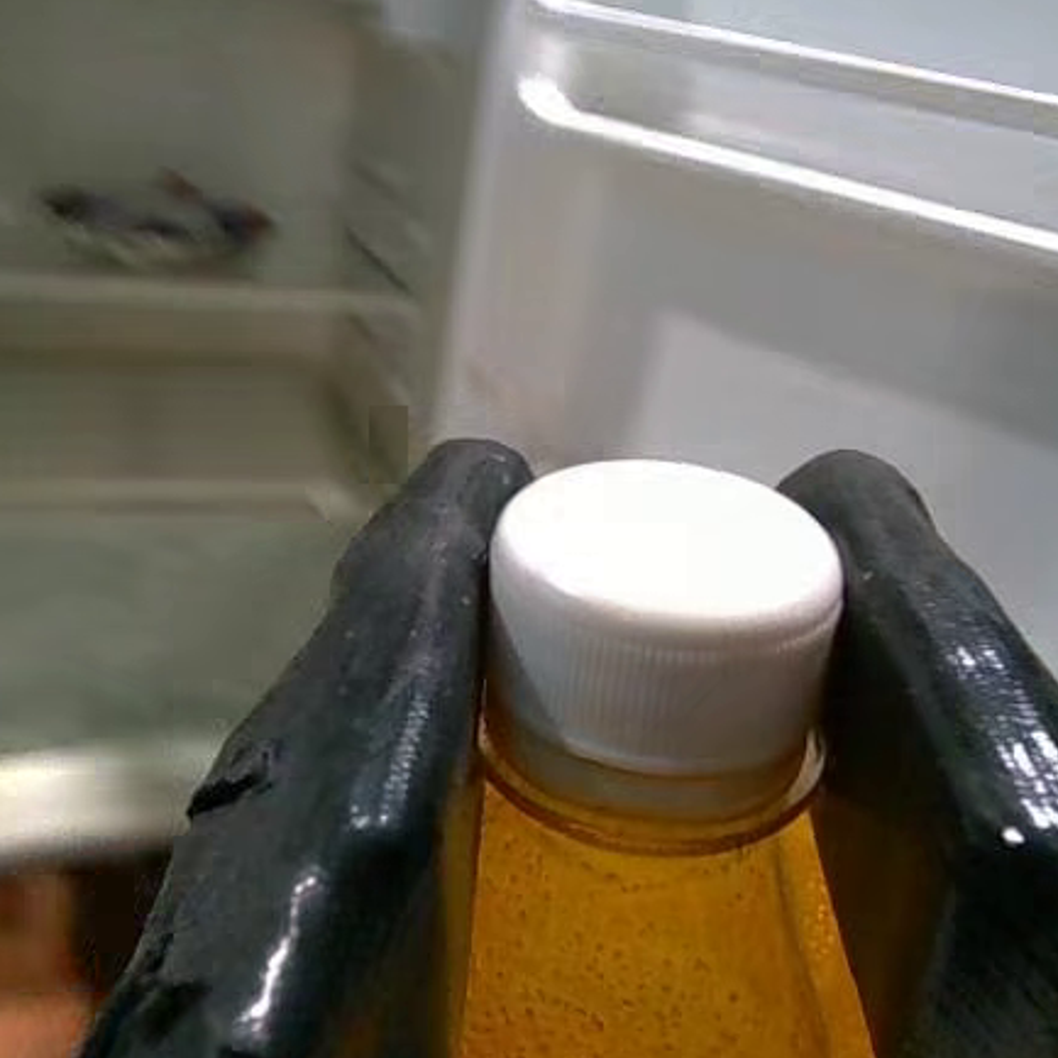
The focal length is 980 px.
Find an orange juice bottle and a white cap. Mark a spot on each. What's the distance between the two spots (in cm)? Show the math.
Orange juice bottle: at (653, 929), depth ≈ 7.8 cm
White cap: at (665, 592), depth ≈ 7.1 cm
Difference in the image plane ≈ 2.8 cm
Depth difference = 7.8 - 7.1 = 0.7 cm
Distance = √(difference in the image plane² + depth difference²) = √(2.8² + 0.7²) = 2.9 cm
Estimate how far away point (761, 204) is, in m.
0.485
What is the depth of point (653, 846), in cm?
7.5
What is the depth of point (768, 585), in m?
0.073
